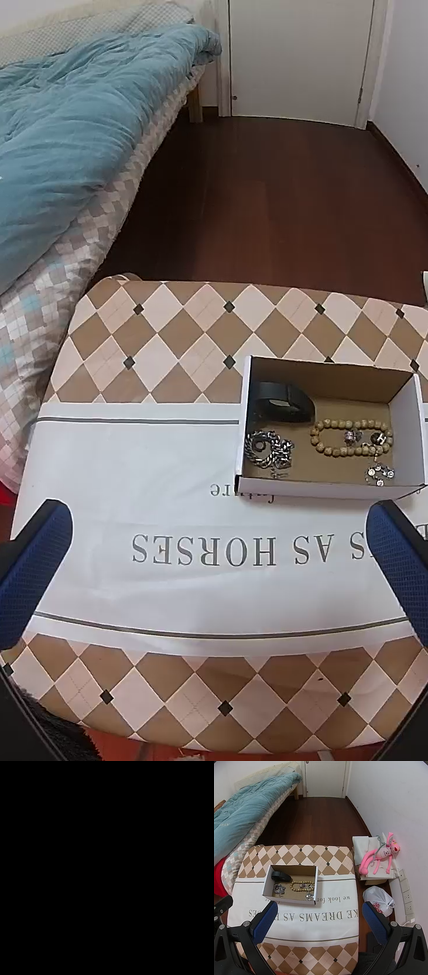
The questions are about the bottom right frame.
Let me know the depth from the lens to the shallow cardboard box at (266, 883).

Somewhere near 312 mm.

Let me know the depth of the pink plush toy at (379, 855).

Somewhere near 726 mm.

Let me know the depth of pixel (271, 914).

Somewhere near 89 mm.

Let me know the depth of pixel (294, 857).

Somewhere near 446 mm.

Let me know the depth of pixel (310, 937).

Somewhere near 284 mm.

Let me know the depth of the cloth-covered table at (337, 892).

Somewhere near 370 mm.

